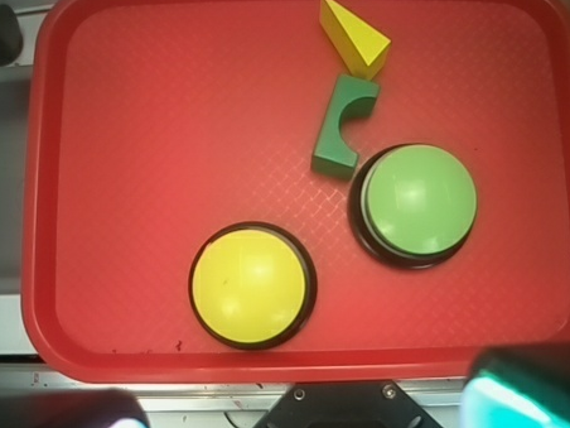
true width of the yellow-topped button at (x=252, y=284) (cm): 8.0
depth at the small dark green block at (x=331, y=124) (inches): 10.7
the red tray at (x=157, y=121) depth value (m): 0.303
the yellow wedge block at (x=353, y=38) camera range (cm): 27.3
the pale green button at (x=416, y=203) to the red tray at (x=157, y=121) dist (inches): 7.8
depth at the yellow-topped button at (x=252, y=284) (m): 0.257
